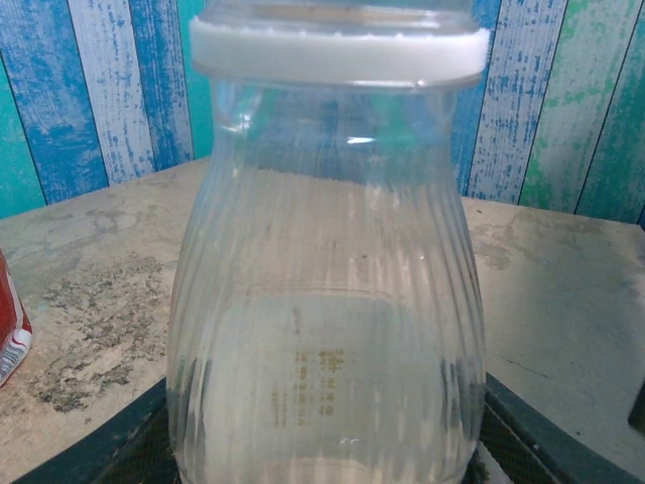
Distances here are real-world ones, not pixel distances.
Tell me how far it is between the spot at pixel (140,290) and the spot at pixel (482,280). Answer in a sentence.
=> A string stretched from the spot at pixel (140,290) to the spot at pixel (482,280) would measure 12.1 in.
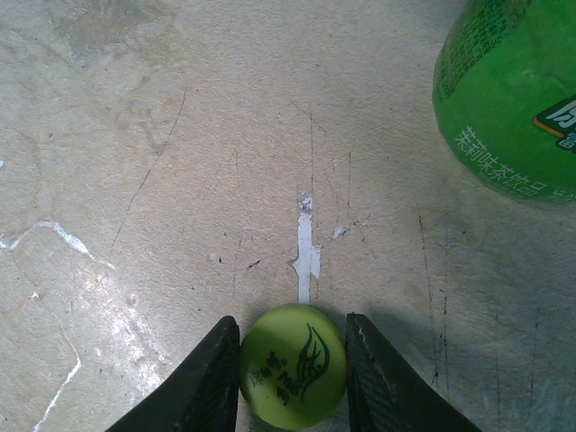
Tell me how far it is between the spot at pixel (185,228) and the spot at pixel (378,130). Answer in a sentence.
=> A string stretched from the spot at pixel (185,228) to the spot at pixel (378,130) would measure 2.7 in.
